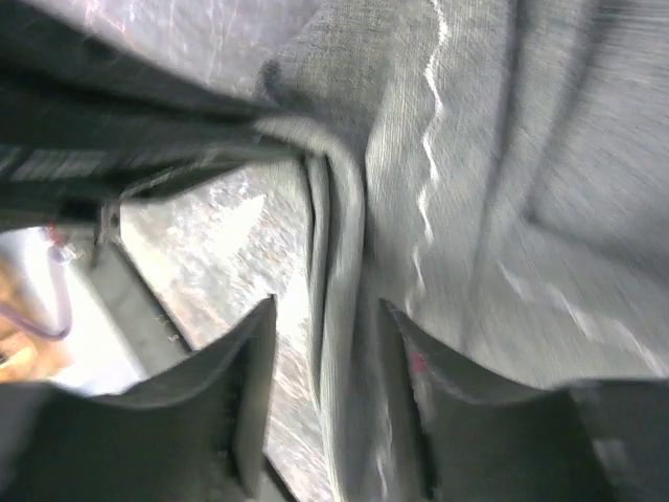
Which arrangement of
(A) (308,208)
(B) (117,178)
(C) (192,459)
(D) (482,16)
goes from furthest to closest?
1. (A) (308,208)
2. (B) (117,178)
3. (D) (482,16)
4. (C) (192,459)

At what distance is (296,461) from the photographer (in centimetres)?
30.5

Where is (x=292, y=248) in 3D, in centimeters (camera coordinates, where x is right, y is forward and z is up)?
(-2.3, 23.1, 0.2)

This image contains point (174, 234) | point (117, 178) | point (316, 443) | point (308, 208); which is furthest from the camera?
point (174, 234)

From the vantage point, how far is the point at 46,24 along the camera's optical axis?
112mm

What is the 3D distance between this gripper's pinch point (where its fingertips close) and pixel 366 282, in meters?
0.05

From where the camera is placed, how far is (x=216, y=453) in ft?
0.21

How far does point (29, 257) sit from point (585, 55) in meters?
0.71

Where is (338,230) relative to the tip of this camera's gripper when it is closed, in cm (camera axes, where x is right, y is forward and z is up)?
(0.4, 3.5, 3.0)

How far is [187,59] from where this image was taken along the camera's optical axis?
23.6cm

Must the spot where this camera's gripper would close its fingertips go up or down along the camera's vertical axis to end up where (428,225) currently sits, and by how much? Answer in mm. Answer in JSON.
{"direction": "up", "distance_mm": 32}

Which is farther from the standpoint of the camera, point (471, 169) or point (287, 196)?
point (287, 196)

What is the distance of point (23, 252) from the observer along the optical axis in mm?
607

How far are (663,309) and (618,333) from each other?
1.6cm

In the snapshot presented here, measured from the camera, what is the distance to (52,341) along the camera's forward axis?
67.5 cm

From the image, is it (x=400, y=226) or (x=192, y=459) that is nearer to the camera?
(x=192, y=459)

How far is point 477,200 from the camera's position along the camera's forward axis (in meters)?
0.15

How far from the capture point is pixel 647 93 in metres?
0.11

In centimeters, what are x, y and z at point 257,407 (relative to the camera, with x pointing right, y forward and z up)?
(-1.9, 10.1, -3.8)

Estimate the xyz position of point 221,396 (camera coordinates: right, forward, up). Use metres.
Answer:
(-0.019, 0.071, -0.025)

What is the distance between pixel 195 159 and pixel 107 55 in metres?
0.04

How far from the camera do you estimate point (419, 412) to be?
7.5 centimetres

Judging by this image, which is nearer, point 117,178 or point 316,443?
point 117,178

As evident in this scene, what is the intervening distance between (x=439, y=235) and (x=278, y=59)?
109mm

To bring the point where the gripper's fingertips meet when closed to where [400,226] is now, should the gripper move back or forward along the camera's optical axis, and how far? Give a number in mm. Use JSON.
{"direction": "forward", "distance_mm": 26}

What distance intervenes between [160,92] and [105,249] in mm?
326

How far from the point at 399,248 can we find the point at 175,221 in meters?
0.20
